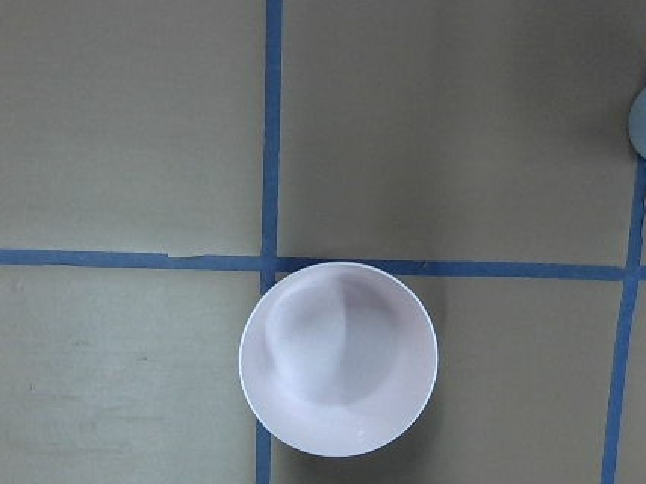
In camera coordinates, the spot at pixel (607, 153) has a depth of 46 cm.
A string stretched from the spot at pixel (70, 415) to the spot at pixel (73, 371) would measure 3 cm.
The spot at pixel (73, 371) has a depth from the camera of 45 cm.
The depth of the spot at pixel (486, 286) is 46 cm.
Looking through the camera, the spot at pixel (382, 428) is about 43 cm away.
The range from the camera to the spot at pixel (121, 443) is 46 cm.
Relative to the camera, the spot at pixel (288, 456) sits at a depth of 47 cm.
